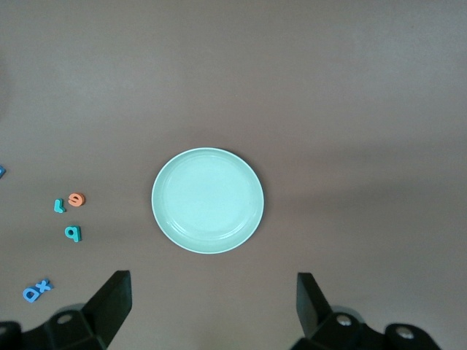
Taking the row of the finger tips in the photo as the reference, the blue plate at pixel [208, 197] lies above it.
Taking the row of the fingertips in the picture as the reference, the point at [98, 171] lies above it.
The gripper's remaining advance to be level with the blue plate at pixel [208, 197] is 36 centimetres.
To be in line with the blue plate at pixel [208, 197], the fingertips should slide 4 centimetres to the left.
